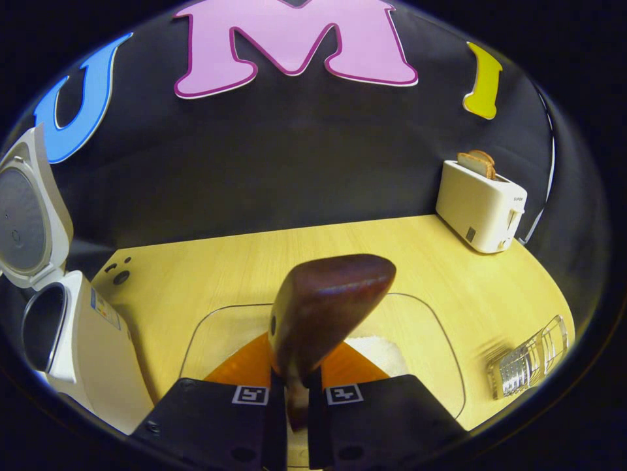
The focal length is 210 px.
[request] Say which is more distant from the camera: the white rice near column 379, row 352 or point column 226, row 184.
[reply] point column 226, row 184
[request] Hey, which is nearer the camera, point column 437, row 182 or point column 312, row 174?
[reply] point column 312, row 174
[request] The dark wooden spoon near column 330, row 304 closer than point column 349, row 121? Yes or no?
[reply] Yes.
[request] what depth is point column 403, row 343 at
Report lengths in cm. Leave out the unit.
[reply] 22.3
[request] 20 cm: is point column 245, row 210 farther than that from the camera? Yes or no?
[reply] Yes.
